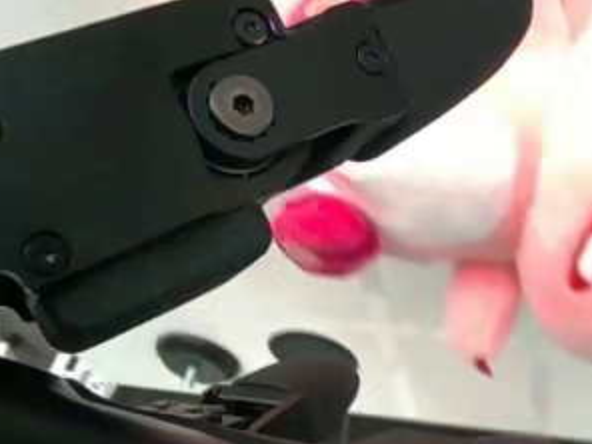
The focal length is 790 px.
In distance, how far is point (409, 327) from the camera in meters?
0.421

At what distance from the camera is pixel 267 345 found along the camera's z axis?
477mm

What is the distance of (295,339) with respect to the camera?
46.1 cm

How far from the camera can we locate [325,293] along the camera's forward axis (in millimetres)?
415

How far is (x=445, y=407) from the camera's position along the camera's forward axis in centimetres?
48.1

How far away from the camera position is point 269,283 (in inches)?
16.66

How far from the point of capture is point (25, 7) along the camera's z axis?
0.324 m

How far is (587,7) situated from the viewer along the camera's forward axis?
0.820ft
